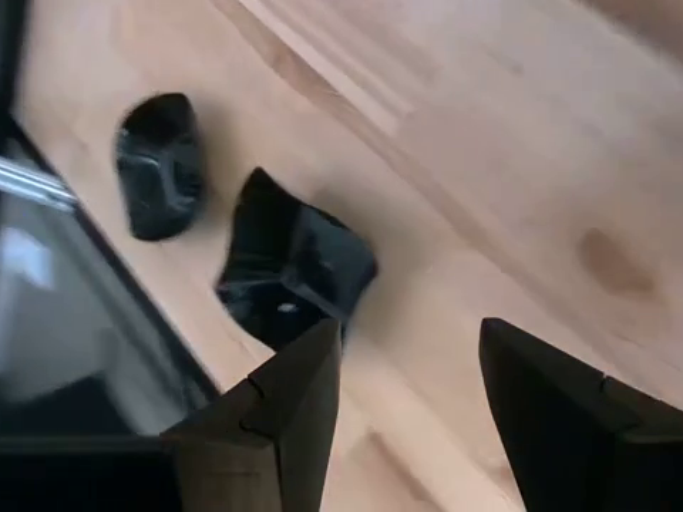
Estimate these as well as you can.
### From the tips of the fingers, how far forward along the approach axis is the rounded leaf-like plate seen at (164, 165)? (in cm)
19.7

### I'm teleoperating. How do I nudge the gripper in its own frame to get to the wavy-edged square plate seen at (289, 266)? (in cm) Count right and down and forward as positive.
-5.3, 2.9, 11.7

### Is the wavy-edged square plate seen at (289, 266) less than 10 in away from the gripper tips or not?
yes

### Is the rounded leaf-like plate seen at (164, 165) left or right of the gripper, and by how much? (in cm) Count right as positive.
-14.4

